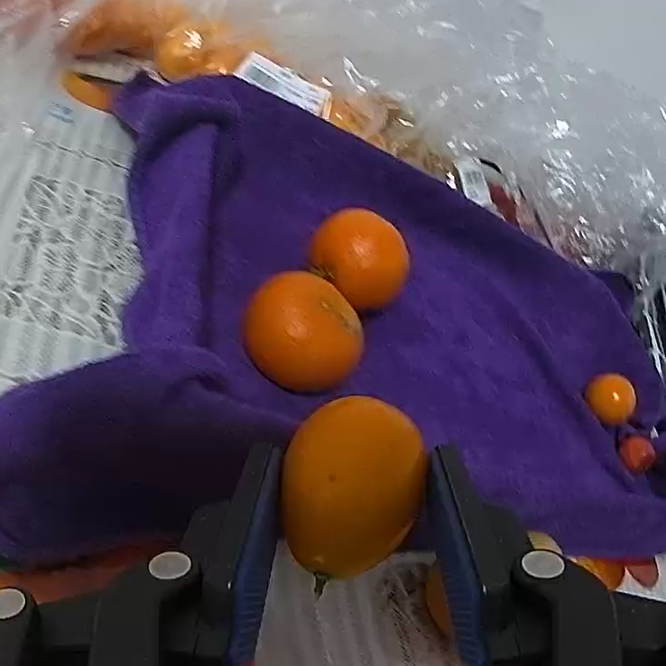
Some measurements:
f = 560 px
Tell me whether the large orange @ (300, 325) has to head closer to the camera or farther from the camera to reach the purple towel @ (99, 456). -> closer
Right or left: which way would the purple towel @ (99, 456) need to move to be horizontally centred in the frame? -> right
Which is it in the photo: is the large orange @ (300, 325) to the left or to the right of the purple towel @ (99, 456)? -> right
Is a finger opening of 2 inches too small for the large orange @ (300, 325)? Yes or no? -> no
